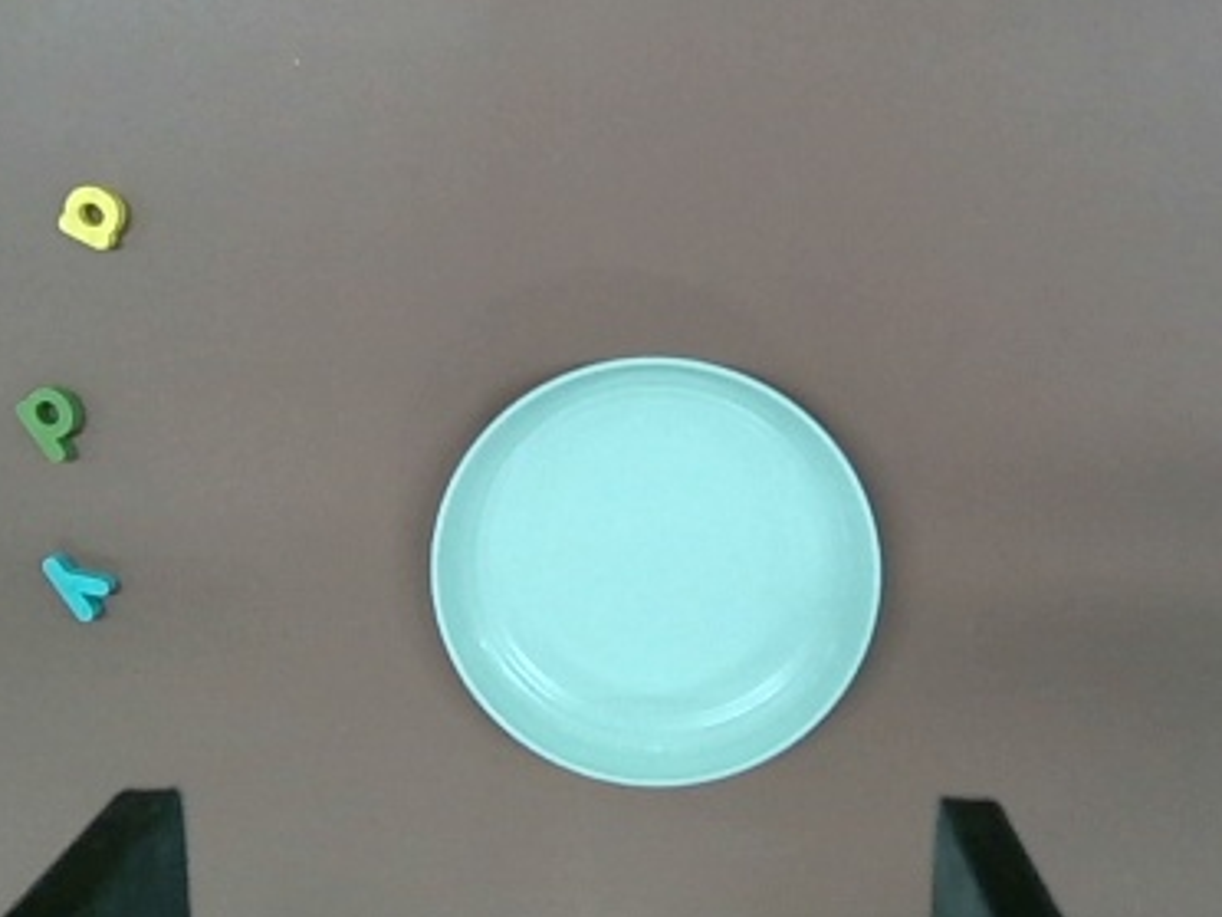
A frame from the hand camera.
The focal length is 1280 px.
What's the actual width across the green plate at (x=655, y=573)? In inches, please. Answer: 7.9
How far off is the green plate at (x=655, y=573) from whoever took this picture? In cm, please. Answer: 58.4
